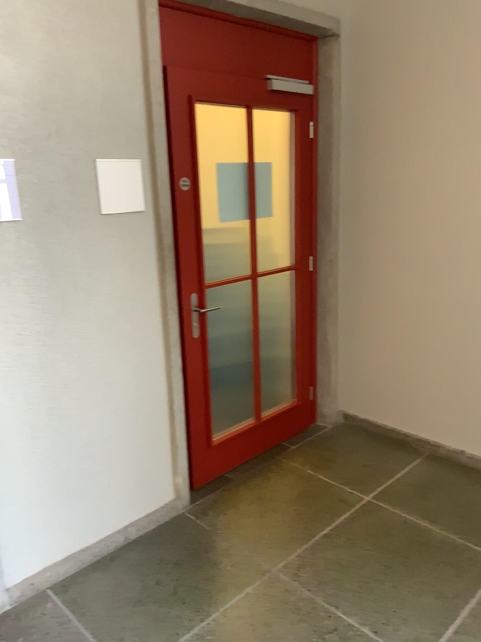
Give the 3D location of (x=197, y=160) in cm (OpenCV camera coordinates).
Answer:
(-20, -75, 261)

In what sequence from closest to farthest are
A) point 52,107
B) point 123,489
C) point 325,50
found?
point 52,107 → point 123,489 → point 325,50

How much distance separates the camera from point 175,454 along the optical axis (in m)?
2.64

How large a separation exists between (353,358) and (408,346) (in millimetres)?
420

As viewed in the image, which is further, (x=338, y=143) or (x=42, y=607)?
(x=338, y=143)

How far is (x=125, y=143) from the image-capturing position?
2.22 meters

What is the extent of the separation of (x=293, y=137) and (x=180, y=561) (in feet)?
7.84

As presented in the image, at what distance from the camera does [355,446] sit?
3.28m

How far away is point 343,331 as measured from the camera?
11.4 ft

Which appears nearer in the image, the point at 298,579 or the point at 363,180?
the point at 298,579

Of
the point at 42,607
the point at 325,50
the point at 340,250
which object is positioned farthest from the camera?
the point at 340,250

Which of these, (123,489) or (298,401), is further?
(298,401)

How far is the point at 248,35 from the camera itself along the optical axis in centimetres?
272

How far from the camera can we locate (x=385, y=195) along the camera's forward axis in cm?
311

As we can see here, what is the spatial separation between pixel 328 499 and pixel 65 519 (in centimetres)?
129

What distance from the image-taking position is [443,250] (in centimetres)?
291

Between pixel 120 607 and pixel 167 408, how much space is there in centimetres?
86

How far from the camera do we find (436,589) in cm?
212

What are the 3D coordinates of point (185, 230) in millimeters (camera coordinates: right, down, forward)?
(-262, -402, 2578)

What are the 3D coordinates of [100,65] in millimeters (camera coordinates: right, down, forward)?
(-543, -969, 2078)

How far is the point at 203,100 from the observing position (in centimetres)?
255

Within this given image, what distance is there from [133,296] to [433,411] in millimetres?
1904

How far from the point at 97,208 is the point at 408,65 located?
1866 mm
